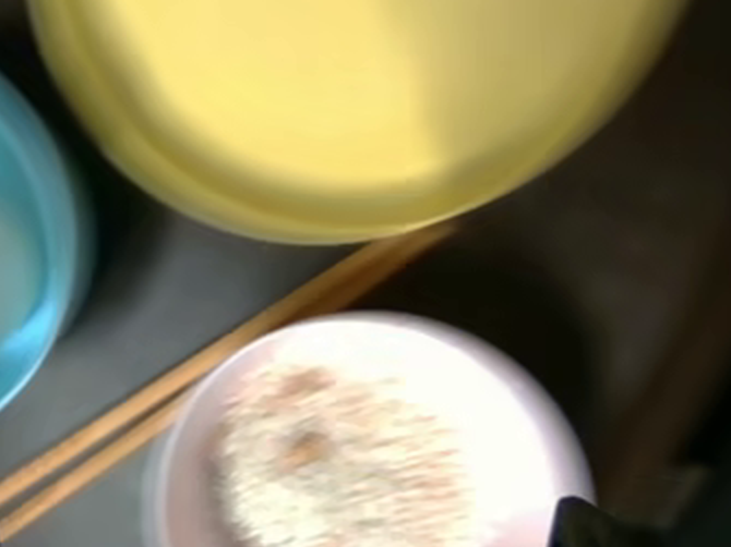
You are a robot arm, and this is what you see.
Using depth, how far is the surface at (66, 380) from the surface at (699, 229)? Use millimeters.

218 millimeters

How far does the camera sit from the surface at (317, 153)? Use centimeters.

23.2 centimeters

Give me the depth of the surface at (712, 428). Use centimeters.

24.3 centimeters

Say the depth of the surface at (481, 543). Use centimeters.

23.2 centimeters

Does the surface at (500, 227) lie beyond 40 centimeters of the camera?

No

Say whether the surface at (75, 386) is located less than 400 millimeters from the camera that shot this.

Yes

